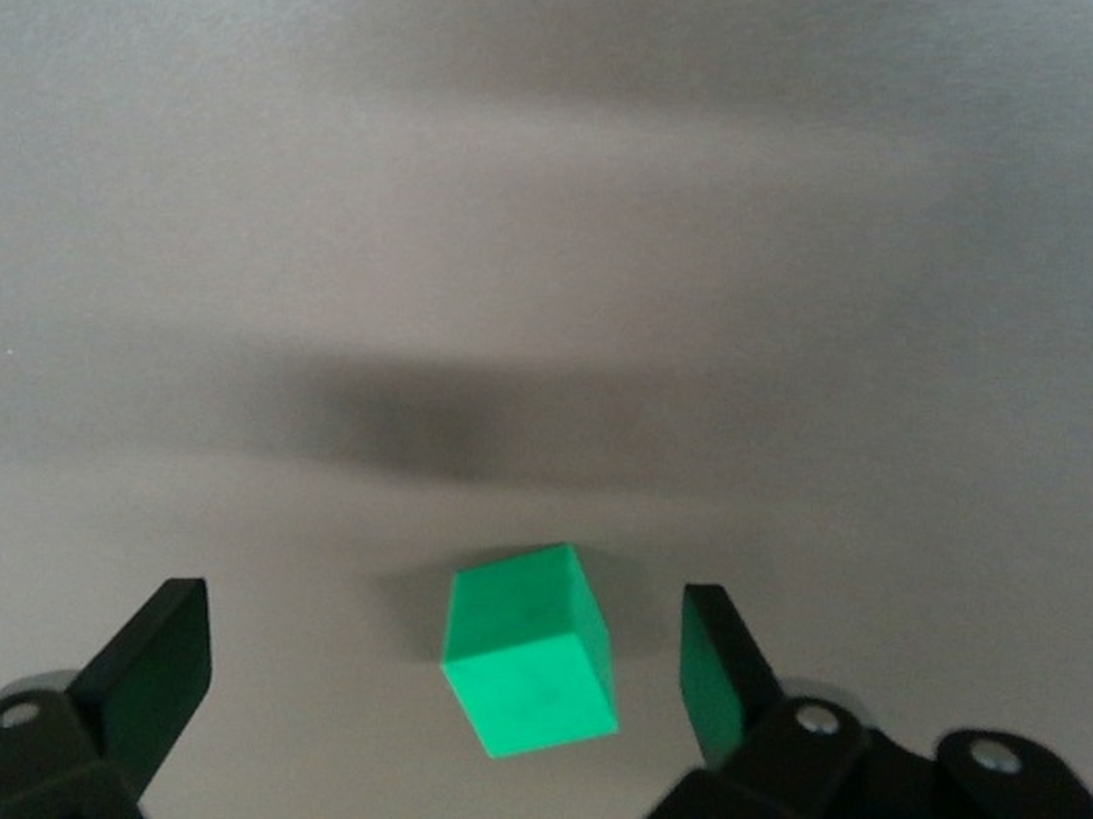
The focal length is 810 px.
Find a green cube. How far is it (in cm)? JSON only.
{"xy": [525, 662], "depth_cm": 18.7}
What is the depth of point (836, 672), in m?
0.222
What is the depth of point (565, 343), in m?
0.191
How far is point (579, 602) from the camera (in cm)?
20.0
